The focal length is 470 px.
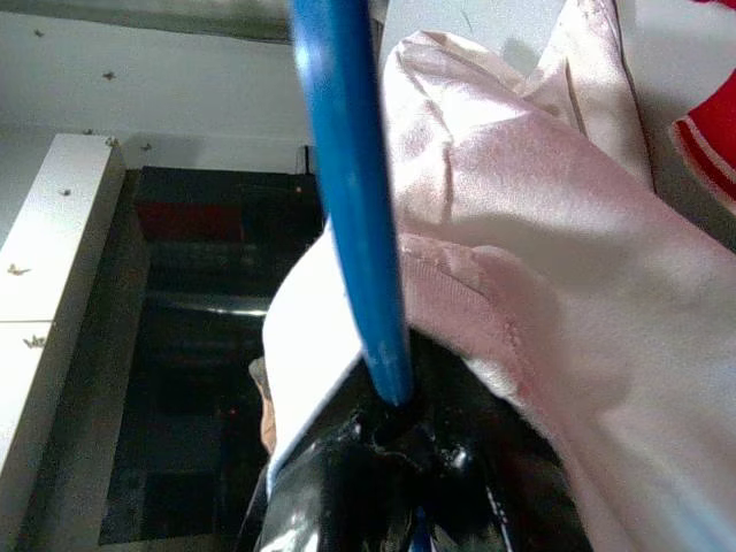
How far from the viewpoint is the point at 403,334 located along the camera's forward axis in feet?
0.20

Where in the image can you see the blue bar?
(351, 194)

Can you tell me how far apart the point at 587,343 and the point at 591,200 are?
0.132 feet

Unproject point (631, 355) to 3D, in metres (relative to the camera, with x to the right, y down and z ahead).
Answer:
(0.064, 0.020, 0.112)

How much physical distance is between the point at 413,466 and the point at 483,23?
0.36 m

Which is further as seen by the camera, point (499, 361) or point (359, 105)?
point (499, 361)

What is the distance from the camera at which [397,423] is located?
6.5 centimetres

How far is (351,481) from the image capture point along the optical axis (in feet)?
0.19

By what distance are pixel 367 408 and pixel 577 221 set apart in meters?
0.09

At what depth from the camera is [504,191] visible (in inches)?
5.13

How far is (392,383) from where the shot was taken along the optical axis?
6.4 cm

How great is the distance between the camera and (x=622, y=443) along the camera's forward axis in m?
0.10

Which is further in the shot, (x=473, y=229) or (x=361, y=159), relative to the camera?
(x=473, y=229)

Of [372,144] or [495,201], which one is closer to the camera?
[372,144]

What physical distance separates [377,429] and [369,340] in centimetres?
1.3

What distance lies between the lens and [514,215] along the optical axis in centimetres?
12.6

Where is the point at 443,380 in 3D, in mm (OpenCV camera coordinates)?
(11, 15, 66)

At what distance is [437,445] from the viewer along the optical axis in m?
0.06
